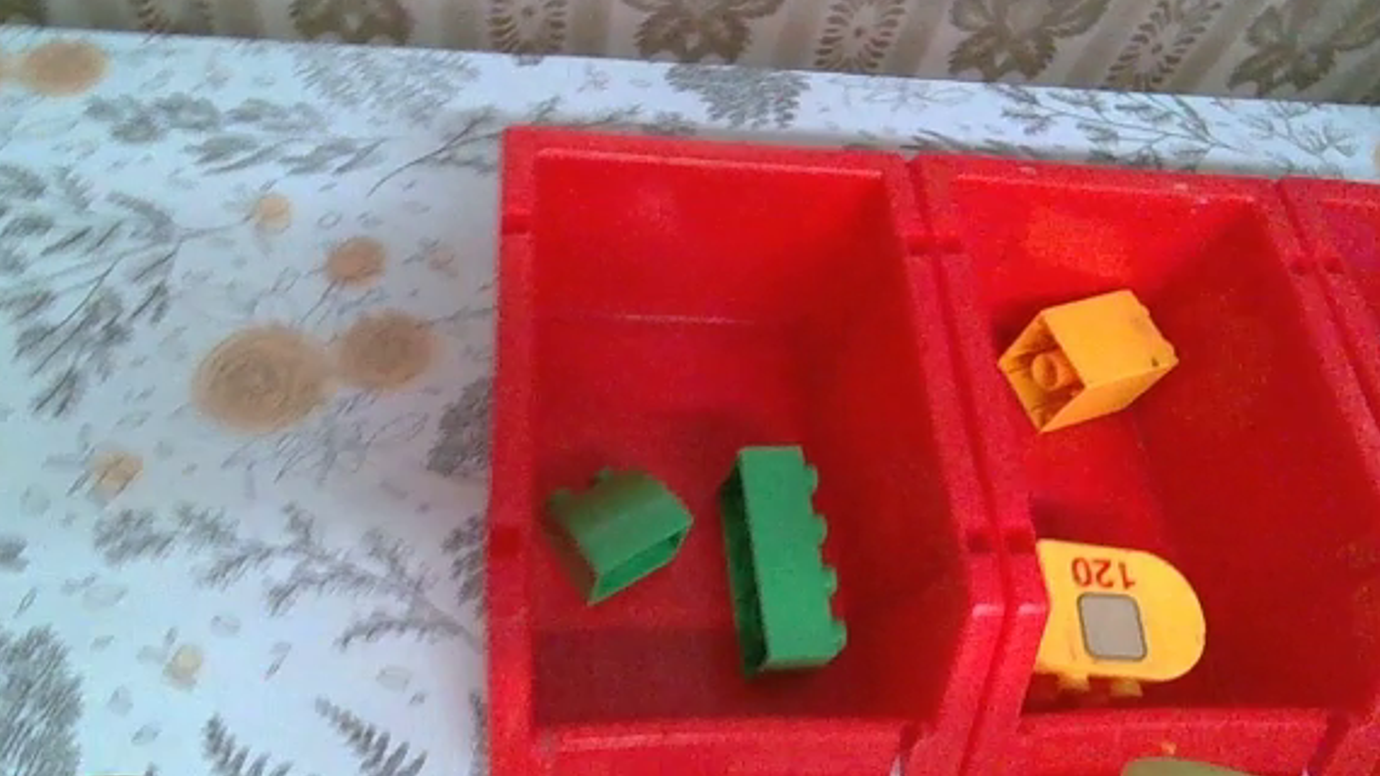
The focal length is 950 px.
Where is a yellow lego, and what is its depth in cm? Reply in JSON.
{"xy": [1090, 355], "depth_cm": 31.1}
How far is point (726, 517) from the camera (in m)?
0.292
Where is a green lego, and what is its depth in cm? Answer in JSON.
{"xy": [772, 532], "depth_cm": 27.0}
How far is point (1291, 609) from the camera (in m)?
0.273
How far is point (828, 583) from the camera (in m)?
0.267
